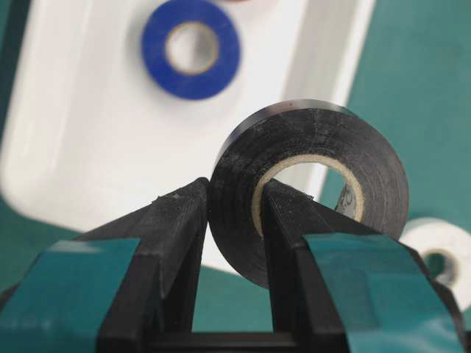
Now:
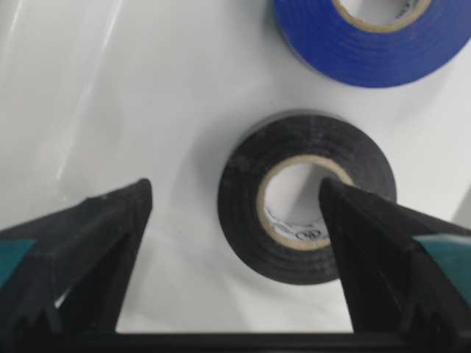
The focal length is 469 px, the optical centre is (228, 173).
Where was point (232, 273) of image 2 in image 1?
hidden
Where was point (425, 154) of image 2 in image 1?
hidden
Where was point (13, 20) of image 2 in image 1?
[24, 90]
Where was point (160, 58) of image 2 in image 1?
[97, 100]
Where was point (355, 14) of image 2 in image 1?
[187, 67]
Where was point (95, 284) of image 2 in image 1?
on the gripper
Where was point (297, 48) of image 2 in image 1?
[160, 86]
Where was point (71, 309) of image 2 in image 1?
on the gripper
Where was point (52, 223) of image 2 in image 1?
on the gripper
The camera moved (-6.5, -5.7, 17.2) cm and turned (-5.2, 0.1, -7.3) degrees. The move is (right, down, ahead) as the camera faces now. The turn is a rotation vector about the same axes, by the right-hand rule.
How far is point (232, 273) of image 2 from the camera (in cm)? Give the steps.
In image 1: hidden, so can't triangulate
Estimated depth ≈ 20.2 cm
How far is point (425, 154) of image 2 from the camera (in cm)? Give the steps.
In image 1: hidden, so can't triangulate
Estimated depth ≈ 19.3 cm
